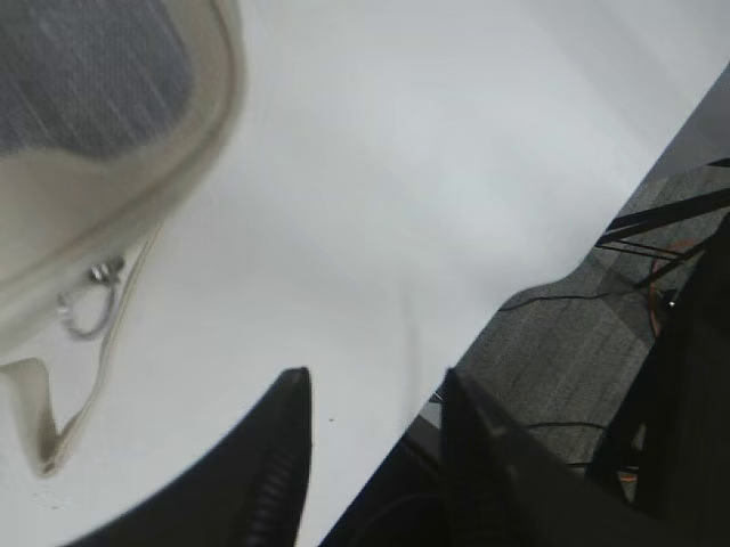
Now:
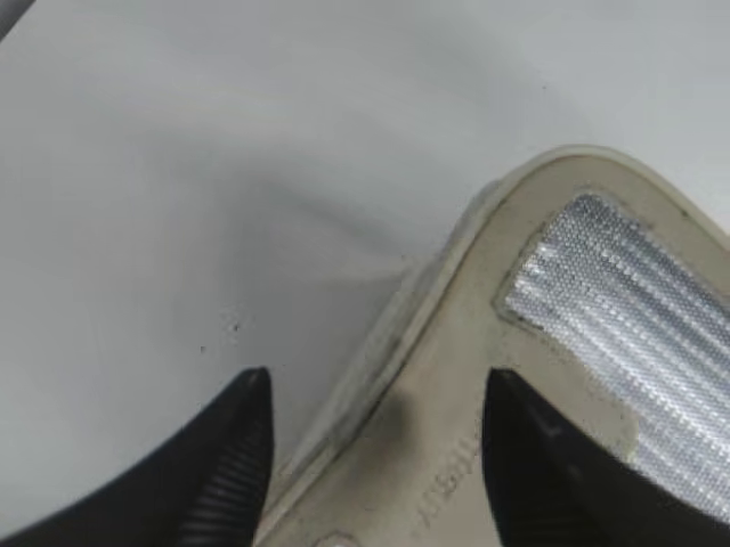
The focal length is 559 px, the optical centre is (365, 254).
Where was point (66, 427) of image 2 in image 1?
out of view
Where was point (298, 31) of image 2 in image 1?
out of view
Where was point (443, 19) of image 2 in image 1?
out of view
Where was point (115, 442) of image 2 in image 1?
out of view
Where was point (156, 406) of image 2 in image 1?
out of view
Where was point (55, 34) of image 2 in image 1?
out of view
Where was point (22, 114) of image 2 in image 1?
out of view
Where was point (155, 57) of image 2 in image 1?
out of view
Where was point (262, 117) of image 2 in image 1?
out of view
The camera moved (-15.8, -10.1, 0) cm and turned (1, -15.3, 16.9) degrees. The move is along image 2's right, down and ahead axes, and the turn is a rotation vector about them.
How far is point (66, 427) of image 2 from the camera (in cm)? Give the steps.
In image 1: out of view, so can't triangulate
Depth ≈ 29.3 cm
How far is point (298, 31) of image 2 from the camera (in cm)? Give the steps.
In image 1: out of view, so can't triangulate
Depth ≈ 34.5 cm
